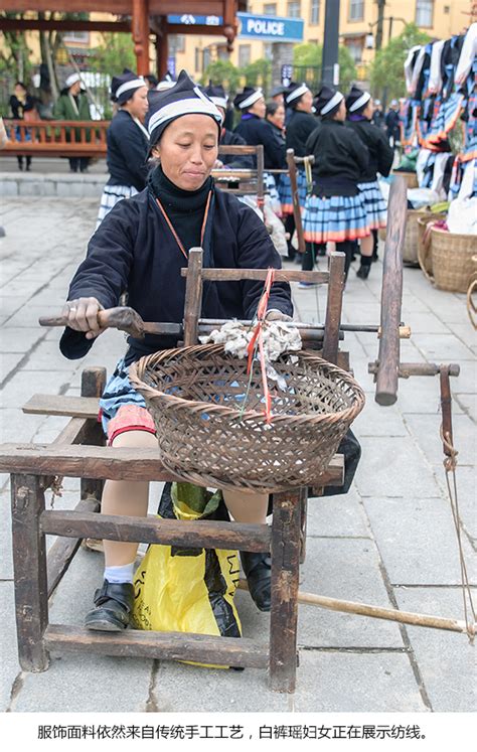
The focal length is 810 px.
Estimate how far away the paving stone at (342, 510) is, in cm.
305.1
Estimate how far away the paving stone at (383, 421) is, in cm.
398.8
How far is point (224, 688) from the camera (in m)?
2.072
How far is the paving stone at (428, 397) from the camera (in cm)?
435.5
